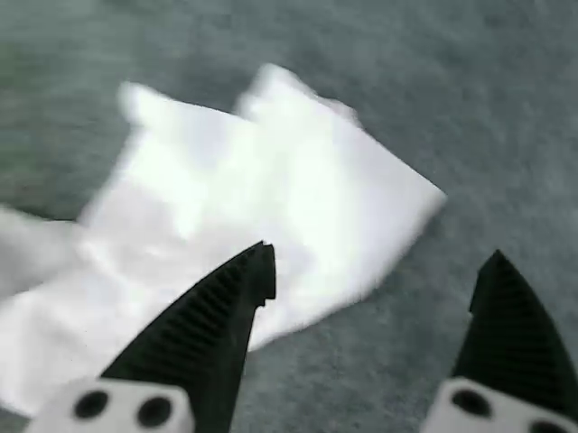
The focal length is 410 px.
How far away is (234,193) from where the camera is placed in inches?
9.07

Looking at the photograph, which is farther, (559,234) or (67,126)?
(559,234)

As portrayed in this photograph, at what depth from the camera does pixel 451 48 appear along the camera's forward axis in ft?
0.749

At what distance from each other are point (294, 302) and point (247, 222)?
0.055 meters

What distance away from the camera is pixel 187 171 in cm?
22.7

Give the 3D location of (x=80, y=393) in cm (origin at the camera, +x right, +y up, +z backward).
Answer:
(-3.7, -3.4, -7.5)

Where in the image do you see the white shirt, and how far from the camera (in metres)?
[272, 180], 0.229 metres

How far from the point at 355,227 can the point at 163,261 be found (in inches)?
4.33

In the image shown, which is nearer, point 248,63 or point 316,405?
point 248,63

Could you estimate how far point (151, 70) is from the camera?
8.66 inches

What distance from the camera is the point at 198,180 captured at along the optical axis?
0.228 meters

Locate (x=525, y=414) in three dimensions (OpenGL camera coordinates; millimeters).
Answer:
(39, -33, -67)

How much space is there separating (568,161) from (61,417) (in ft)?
0.896

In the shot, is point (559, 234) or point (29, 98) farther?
point (559, 234)

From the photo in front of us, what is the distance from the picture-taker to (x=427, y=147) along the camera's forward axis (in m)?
0.234

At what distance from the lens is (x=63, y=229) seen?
0.228 meters

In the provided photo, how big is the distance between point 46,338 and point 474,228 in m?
0.255

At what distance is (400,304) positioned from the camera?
245 mm
